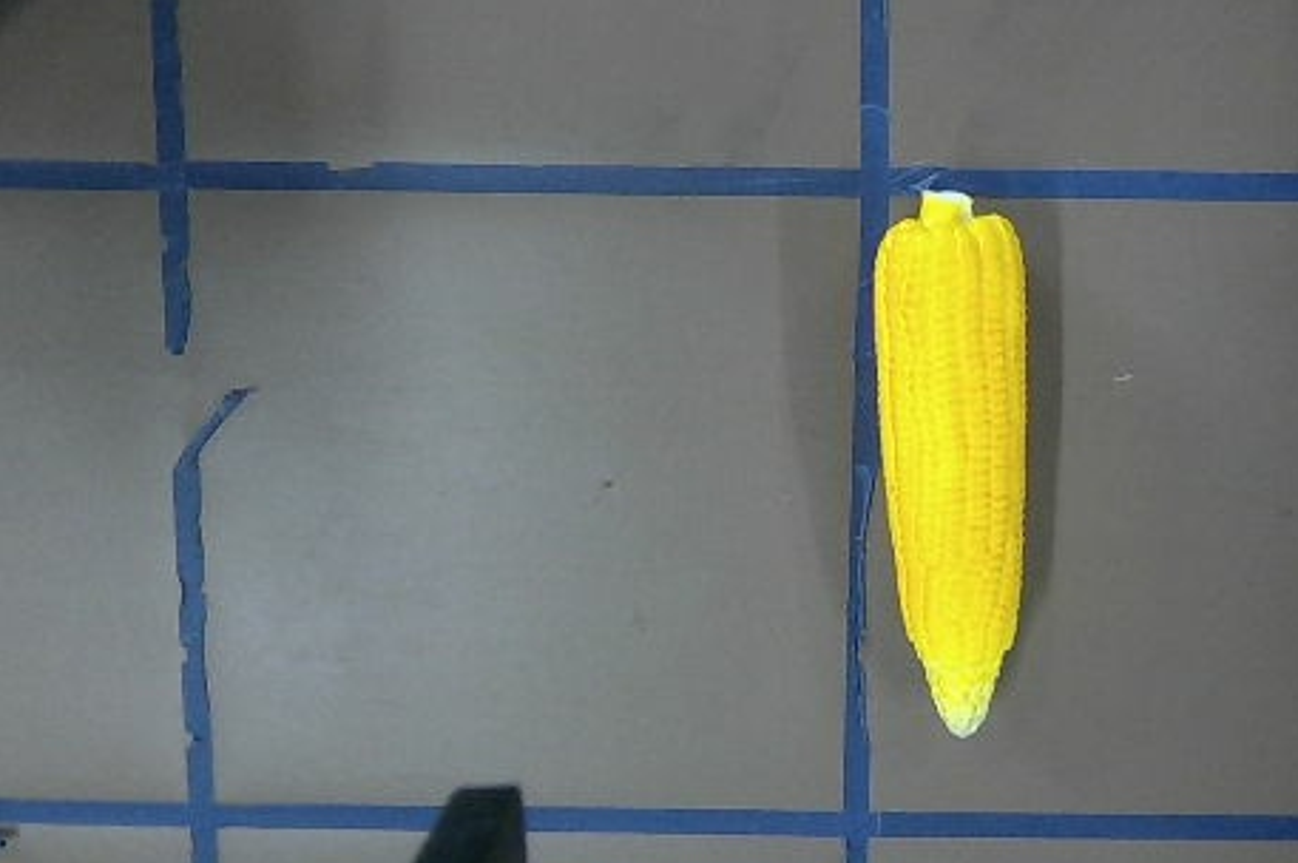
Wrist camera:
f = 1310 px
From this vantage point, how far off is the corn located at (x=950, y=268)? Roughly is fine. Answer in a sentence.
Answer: The camera sees the corn located at (x=950, y=268) at a depth of 16 inches.
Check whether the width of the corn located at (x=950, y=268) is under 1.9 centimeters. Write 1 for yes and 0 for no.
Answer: 0
